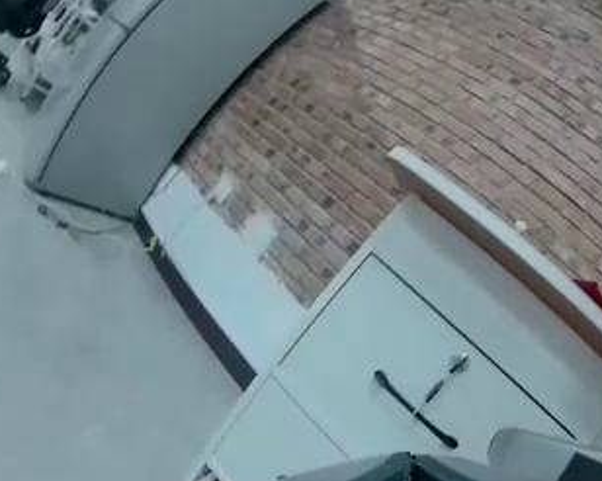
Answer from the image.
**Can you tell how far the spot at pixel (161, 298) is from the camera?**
roughly 117.4 centimetres

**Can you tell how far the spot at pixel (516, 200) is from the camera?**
roughly 73.7 centimetres

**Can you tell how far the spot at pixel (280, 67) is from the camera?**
roughly 138.6 centimetres

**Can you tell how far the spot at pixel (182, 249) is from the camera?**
roughly 128.7 centimetres

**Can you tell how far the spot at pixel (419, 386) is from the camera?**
roughly 25.6 centimetres

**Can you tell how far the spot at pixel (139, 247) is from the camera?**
roughly 138.9 centimetres

